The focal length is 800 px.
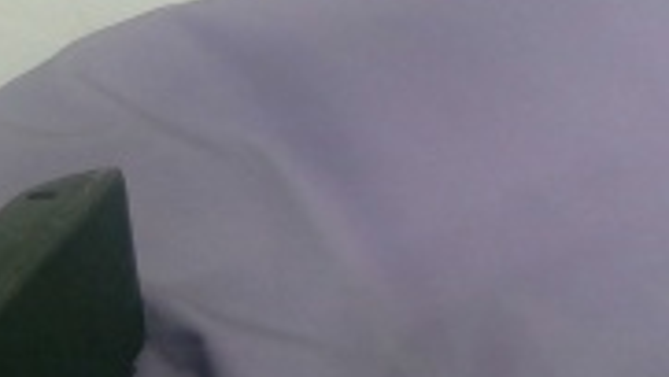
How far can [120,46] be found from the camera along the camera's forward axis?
15.5cm

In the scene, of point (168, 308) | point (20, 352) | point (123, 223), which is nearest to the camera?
point (20, 352)

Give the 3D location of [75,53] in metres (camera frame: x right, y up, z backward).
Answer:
(-0.048, 0.025, -0.155)

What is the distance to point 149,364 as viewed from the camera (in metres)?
0.12

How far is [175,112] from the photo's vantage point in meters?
0.15

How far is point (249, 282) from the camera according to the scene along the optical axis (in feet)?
0.43

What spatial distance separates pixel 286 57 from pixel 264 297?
0.168ft

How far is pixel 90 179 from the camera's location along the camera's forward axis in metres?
0.10

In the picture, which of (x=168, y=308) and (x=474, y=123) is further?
(x=474, y=123)

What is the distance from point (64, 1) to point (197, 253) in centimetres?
6.5

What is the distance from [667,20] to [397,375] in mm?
98

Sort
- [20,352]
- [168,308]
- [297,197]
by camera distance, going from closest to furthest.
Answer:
1. [20,352]
2. [168,308]
3. [297,197]

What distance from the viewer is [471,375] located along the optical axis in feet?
0.47

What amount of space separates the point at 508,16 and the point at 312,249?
0.217ft

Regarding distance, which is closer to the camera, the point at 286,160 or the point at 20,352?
the point at 20,352

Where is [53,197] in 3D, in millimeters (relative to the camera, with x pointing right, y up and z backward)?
(-33, -1, -98)

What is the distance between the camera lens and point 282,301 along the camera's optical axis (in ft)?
0.43

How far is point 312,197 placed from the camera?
15.0 centimetres

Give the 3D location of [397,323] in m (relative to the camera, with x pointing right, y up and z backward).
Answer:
(0.011, -0.024, -0.140)

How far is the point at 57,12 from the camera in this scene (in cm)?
16.6

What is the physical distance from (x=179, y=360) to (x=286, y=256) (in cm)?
2.7

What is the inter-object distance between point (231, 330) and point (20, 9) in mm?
83

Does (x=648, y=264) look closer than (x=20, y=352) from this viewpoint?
No
